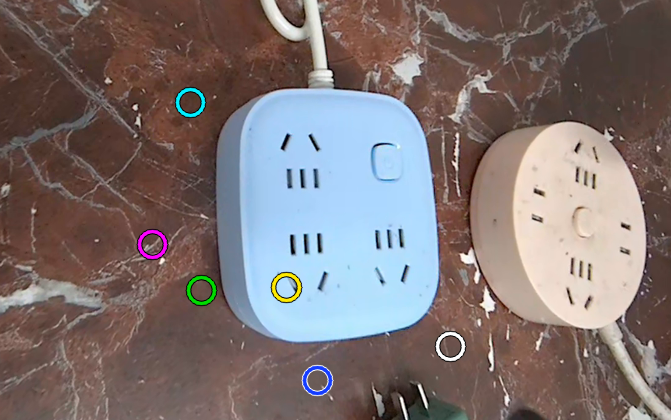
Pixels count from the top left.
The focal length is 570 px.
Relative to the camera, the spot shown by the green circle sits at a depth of 0.244 meters.
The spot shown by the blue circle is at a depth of 0.275 meters.
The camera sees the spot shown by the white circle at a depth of 0.321 meters.
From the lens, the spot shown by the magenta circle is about 0.233 meters away.
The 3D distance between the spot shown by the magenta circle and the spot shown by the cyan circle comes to 0.060 meters.
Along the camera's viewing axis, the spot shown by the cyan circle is 0.243 meters out.
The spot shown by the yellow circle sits 0.233 meters from the camera.
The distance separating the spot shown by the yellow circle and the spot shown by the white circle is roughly 0.121 meters.
